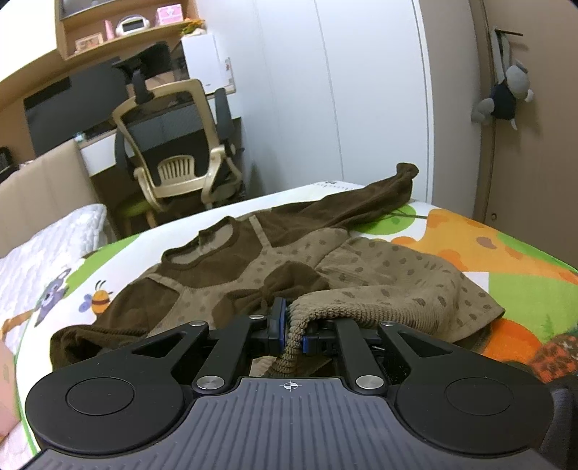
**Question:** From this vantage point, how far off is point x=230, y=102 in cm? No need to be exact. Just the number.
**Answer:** 141

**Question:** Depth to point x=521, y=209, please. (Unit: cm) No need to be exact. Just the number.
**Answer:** 88

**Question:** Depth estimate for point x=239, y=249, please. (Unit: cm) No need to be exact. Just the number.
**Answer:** 41

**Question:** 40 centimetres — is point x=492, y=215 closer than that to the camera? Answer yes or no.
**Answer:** no

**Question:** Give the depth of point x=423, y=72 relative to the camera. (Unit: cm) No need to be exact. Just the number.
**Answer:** 58

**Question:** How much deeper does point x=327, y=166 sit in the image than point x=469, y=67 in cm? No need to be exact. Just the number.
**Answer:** 43

